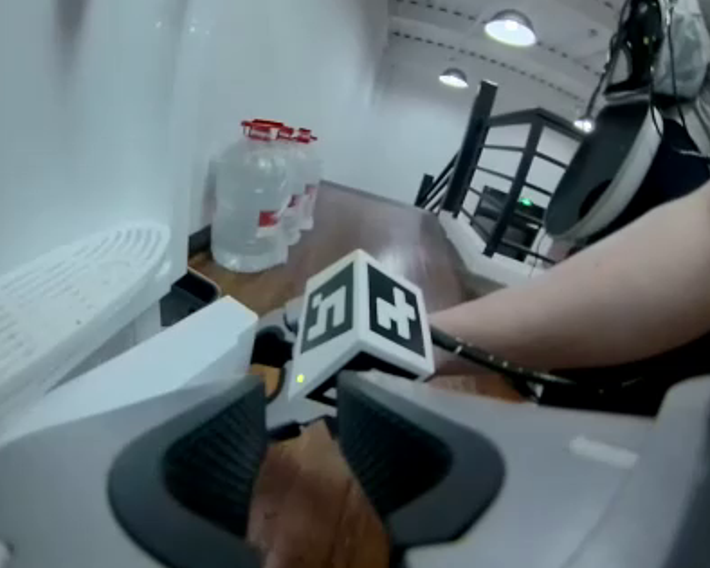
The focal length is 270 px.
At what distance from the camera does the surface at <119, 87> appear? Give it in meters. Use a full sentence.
Relative to the camera, the surface at <119, 87> sits at a depth of 0.089 m.

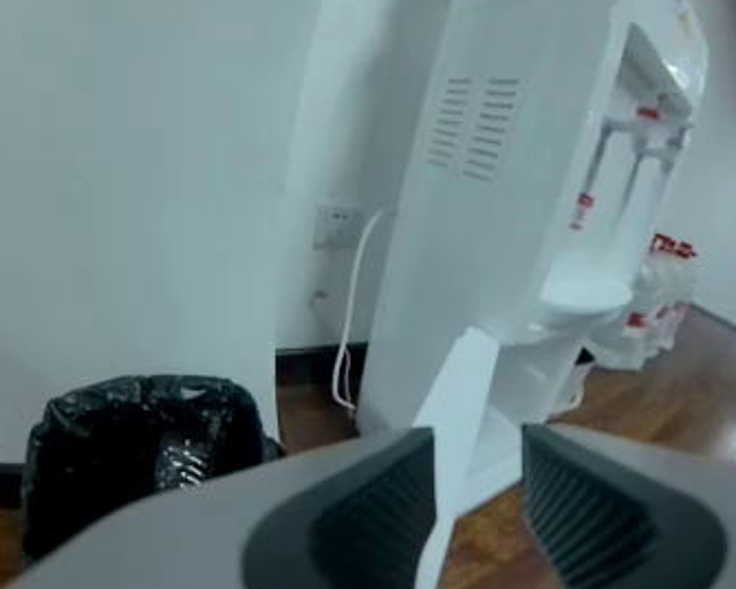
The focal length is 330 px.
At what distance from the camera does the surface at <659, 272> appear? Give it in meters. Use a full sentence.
Relative to the camera, the surface at <659, 272> sits at a depth of 0.815 m.

